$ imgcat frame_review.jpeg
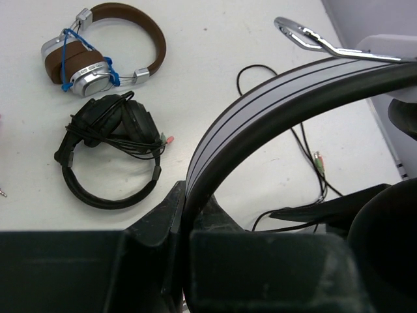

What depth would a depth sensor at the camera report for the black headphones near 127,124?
The camera is 39.4 centimetres from the black headphones near 127,124.
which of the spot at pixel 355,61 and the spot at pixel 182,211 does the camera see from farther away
The spot at pixel 182,211 is further away.
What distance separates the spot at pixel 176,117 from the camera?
About 50.0 centimetres from the camera.
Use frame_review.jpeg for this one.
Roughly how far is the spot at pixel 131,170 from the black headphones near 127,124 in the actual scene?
I get 9.3 centimetres.
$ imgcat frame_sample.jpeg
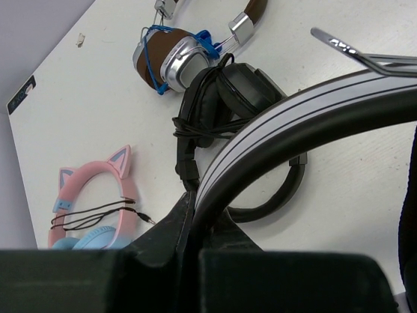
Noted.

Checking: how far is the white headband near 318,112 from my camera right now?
About 7.5 centimetres from the camera.
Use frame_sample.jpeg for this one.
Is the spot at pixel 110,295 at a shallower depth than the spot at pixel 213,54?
yes
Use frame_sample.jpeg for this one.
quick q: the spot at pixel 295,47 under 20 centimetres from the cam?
no
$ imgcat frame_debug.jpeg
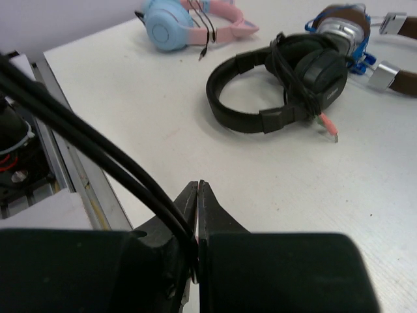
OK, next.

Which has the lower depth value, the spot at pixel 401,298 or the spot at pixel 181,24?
The nearer one is the spot at pixel 401,298.
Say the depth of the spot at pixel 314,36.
Looks like 32.4 centimetres.
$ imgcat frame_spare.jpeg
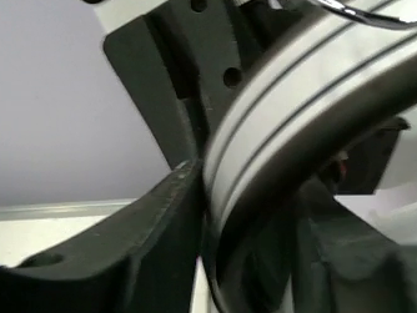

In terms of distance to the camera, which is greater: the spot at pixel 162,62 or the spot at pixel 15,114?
Probably the spot at pixel 15,114.
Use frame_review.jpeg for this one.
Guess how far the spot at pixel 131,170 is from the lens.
45.2 centimetres or so.
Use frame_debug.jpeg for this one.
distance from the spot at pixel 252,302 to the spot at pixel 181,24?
49.4 centimetres or so.
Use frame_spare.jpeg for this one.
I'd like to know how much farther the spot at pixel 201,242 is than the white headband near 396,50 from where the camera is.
My estimate is 5.5 centimetres.
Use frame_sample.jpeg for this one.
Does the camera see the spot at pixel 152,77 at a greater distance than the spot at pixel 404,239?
yes
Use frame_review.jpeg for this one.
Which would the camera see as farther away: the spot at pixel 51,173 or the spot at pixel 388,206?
The spot at pixel 51,173 is further.
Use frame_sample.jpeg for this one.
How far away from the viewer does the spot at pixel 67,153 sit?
Close to 55.5 centimetres.
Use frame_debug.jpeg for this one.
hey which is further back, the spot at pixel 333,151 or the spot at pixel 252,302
The spot at pixel 333,151 is more distant.
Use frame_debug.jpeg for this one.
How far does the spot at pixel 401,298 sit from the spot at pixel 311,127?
Around 20.2 centimetres, point to point.
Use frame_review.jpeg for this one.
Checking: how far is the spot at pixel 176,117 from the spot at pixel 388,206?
They're about 39.8 centimetres apart.
